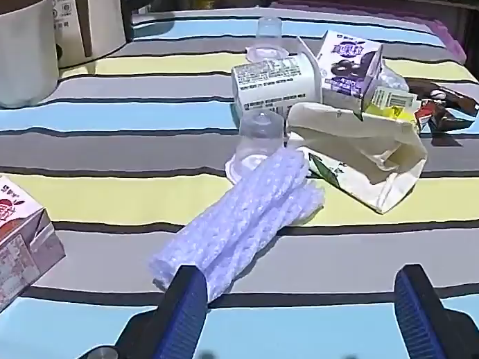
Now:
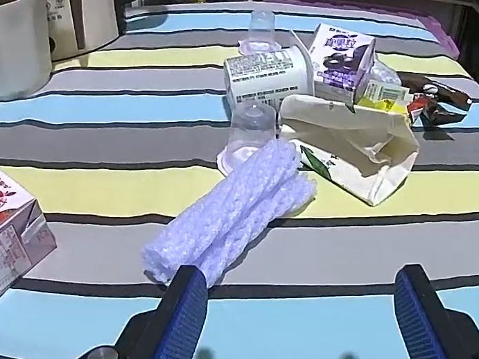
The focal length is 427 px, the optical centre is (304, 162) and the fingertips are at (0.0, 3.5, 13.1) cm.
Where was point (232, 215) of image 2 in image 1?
[241, 224]
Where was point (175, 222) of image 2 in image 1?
[183, 231]
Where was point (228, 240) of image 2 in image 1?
[237, 249]
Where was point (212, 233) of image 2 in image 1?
[221, 242]
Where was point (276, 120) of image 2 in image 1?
[284, 128]
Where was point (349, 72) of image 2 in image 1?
[356, 79]
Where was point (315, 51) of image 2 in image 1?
[323, 58]
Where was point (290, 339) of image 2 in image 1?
[297, 348]
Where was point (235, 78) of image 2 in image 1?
[243, 86]
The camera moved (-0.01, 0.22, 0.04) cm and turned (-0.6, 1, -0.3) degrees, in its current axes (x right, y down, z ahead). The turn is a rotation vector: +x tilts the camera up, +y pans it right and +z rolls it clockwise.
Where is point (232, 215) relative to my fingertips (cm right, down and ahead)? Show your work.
Match in image 1: (241, 224)
Lens distortion: small
With the camera's turn undone = (241, 224) rotated by (0.6, -1, 0.3) degrees = (233, 219)
Shift in y = 219 - 215 = 4 px, too small to triangulate
Estimated depth: about 21.0 cm
Right of the camera = (x - centre x) * depth / focal length = (232 - 304) * 21.0 / 427 = -3.5 cm
Down from the camera = (y - centre y) * depth / focal length = (215 - 162) * 21.0 / 427 = 2.6 cm
From the fingertips = (right, down, depth) - fingertips = (-3.5, 2.6, 21.0) - (0.0, 3.5, 13.1) = (-3.5, -0.9, 7.9) cm
Between the fingers? no
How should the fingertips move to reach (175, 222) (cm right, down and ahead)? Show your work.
Match in image 1: (183, 231)
Lens distortion: small
With the camera's turn undone = (183, 231) rotated by (0.6, -1, 0.3) degrees = (175, 226)
Shift in y = 226 - 222 = 4 px, too small to triangulate
Estimated depth: about 19.6 cm
Right of the camera: about -6.2 cm
Down from the camera: about 2.8 cm
From the fingertips = (right, down, depth) - fingertips = (-6.2, 2.8, 19.6) - (0.0, 3.5, 13.1) = (-6.2, -0.7, 6.5) cm
Between the fingers? no
